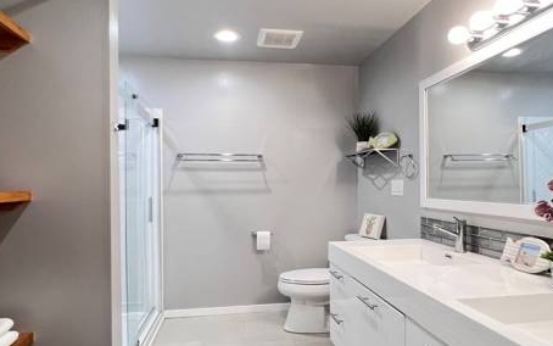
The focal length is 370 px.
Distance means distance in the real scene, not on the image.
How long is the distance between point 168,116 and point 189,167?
49 cm

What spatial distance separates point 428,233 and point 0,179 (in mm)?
2228

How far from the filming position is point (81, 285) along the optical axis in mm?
1567

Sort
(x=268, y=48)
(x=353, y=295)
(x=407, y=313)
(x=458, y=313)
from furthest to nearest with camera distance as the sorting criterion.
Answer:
(x=268, y=48) → (x=353, y=295) → (x=407, y=313) → (x=458, y=313)

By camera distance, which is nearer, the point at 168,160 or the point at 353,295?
the point at 353,295

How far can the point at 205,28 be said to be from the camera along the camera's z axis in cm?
272

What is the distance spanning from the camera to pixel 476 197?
1.82m

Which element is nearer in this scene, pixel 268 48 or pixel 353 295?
pixel 353 295

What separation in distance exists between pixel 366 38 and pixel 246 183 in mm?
1596

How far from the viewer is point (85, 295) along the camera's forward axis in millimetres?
1568

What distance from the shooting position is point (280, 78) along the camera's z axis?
348 centimetres

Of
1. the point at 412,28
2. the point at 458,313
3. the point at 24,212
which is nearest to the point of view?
the point at 458,313

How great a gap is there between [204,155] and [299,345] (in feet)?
5.88

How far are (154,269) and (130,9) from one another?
2.04m

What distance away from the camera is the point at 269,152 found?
3446 millimetres

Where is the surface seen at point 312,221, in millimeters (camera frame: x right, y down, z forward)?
(357, 469, 3479)

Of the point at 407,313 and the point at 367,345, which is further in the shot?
the point at 367,345

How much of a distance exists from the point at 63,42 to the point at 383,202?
235 cm

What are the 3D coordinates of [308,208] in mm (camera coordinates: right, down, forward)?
(322, 352, 3481)

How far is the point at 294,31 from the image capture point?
2.74 metres

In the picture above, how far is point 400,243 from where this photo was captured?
84.7 inches

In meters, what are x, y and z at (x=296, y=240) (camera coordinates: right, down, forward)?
(0.20, 0.65, 3.45)

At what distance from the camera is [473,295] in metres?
1.11
